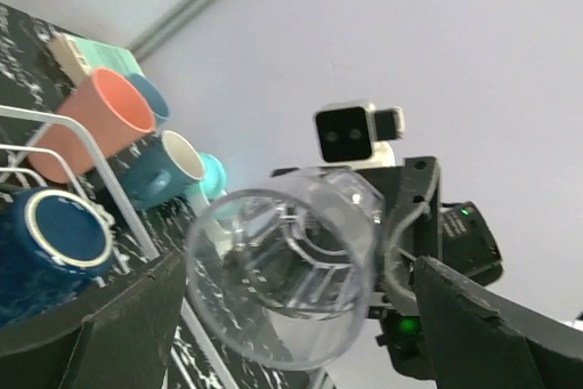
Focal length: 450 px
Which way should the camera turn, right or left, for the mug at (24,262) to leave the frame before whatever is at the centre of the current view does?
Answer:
Right
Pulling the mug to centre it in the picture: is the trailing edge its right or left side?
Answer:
Left
